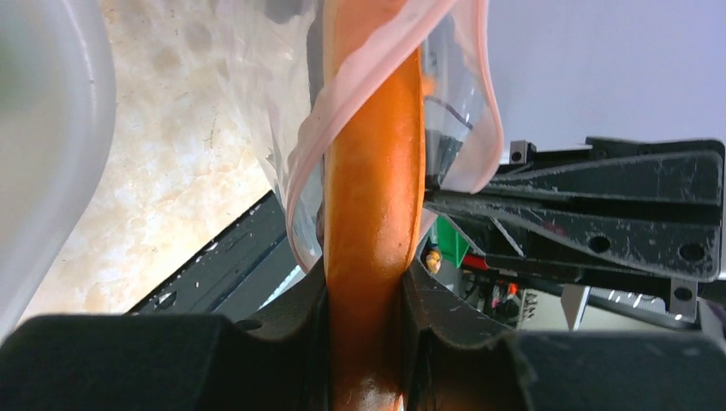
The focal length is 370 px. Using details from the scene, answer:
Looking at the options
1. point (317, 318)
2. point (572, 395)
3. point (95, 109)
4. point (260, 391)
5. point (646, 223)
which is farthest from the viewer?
point (646, 223)

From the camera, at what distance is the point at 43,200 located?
0.424 ft

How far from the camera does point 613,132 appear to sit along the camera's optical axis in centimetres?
66.9

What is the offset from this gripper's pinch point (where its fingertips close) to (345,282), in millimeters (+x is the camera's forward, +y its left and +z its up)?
(-46, 7, -2)

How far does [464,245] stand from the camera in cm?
108.4

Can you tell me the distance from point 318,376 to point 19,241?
0.398ft

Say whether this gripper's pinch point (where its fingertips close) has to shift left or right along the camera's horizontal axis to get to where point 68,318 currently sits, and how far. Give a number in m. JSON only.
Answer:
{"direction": "left", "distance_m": 0.028}

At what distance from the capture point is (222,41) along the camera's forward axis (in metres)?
0.332

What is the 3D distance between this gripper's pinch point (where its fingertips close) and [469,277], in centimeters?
565.1

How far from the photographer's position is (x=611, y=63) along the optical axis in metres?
0.610

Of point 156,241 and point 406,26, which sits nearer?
point 406,26

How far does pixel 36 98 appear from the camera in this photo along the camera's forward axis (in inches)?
5.10

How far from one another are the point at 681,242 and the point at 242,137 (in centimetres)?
35.4

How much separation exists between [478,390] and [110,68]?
0.511 feet

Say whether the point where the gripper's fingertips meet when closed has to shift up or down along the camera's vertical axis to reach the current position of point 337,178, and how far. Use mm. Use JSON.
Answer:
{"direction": "up", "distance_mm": 27}

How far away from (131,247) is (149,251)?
0.054ft

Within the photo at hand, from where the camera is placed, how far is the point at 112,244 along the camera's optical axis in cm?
28.9

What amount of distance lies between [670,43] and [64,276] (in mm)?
797

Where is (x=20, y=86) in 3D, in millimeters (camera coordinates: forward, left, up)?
(130, 124, 42)

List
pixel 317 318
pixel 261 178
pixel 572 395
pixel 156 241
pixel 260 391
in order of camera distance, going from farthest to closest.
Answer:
1. pixel 261 178
2. pixel 156 241
3. pixel 317 318
4. pixel 260 391
5. pixel 572 395

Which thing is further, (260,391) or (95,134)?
(95,134)

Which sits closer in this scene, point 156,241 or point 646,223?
point 646,223

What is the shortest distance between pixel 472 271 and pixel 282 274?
5.166 m

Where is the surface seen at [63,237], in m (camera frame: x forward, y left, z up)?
(0.136, 0.114, -0.012)

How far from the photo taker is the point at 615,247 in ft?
0.514

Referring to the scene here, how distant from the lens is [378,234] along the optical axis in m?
0.102

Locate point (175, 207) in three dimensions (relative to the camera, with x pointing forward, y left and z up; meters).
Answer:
(0.331, 0.174, -0.002)
